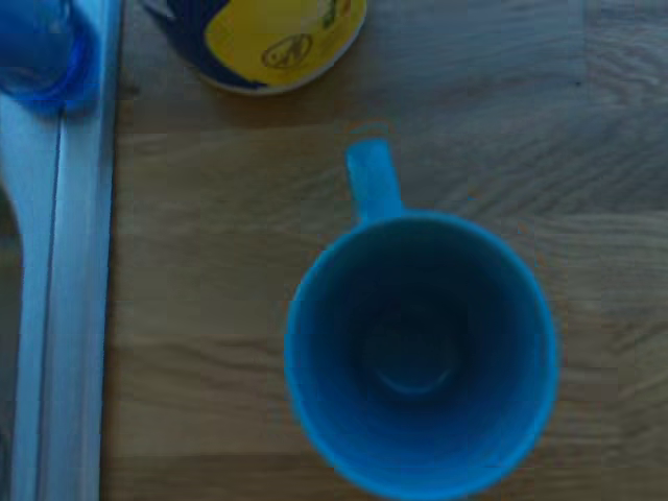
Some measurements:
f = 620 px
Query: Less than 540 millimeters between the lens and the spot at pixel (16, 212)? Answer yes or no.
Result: Yes
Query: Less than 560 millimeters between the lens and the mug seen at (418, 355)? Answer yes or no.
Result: Yes
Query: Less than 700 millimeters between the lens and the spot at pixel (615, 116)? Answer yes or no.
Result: Yes
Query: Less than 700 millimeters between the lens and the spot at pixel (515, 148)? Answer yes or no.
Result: Yes
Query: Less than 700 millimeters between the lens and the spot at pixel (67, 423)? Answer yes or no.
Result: Yes
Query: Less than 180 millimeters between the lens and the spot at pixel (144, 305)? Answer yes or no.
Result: No
